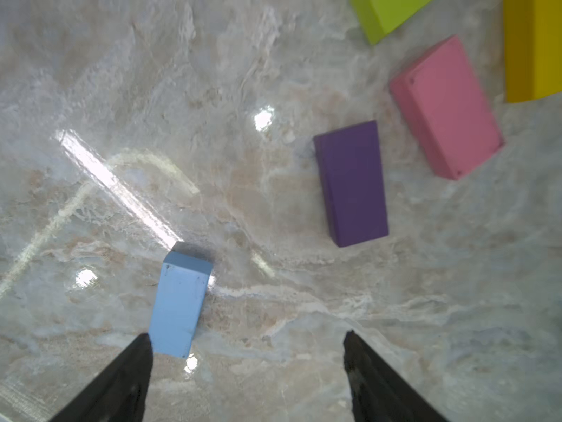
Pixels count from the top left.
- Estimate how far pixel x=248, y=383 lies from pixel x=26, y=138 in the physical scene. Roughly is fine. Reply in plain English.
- Close to 21 cm.
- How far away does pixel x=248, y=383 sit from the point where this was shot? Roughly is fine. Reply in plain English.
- 18 cm.
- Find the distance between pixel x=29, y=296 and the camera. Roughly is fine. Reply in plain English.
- I'd estimate 14 cm.
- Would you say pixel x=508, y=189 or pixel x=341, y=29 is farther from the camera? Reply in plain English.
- Looks like pixel x=508, y=189.
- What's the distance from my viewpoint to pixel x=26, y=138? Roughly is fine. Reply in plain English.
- It's 12 cm away.
